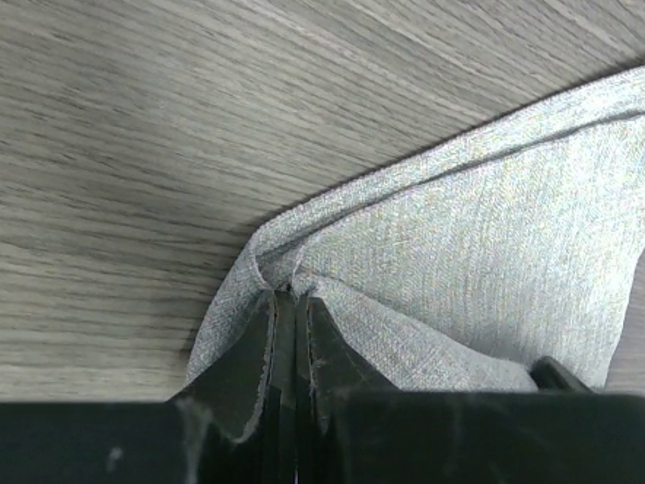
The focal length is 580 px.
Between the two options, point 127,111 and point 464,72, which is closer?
point 127,111

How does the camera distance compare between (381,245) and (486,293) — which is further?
(486,293)

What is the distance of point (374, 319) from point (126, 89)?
0.095m

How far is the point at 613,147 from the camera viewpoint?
20.4cm

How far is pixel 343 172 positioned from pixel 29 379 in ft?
0.299

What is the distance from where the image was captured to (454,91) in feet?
0.512

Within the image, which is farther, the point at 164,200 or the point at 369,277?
the point at 369,277

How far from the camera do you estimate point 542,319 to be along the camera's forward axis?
0.232m

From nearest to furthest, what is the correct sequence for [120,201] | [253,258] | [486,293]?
[120,201], [253,258], [486,293]

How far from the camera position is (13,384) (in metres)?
0.130

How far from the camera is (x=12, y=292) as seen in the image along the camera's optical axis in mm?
119

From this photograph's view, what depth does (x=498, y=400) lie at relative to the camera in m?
0.035

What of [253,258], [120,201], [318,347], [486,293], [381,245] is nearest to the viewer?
[318,347]

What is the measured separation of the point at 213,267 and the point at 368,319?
5.0 cm

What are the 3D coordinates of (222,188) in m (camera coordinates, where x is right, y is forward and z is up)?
(-0.023, 0.134, 0.012)

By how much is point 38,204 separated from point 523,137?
0.138 meters

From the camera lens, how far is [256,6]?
0.385 feet

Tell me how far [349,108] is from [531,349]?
14.4 centimetres

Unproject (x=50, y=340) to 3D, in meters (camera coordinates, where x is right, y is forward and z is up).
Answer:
(-0.062, 0.129, -0.023)

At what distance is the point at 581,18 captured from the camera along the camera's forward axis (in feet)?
0.553

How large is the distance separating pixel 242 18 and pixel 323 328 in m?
0.065

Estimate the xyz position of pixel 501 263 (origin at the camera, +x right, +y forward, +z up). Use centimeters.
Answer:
(6.2, 20.2, -0.7)

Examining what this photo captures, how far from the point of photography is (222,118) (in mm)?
125
